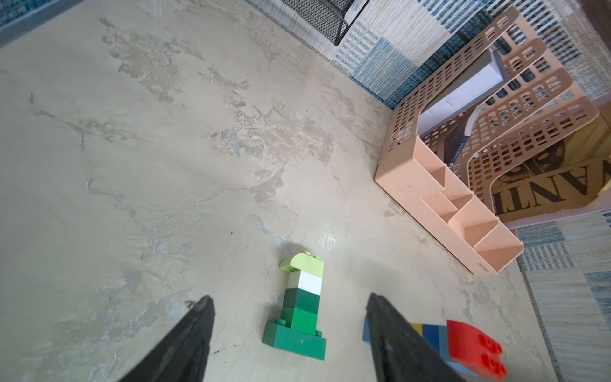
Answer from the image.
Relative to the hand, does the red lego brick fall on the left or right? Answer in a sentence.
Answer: To line up with the red lego brick, the gripper must shift right.
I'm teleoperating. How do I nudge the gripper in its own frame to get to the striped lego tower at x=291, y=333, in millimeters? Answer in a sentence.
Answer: Using the gripper's own axes, the move from the fingertips to the striped lego tower at x=291, y=333 is 4 millimetres to the left, 138 millimetres down and 69 millimetres forward.
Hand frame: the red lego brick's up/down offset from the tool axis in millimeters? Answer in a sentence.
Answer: The up/down move of the end effector in its own frame that lines it up with the red lego brick is 128 millimetres down.
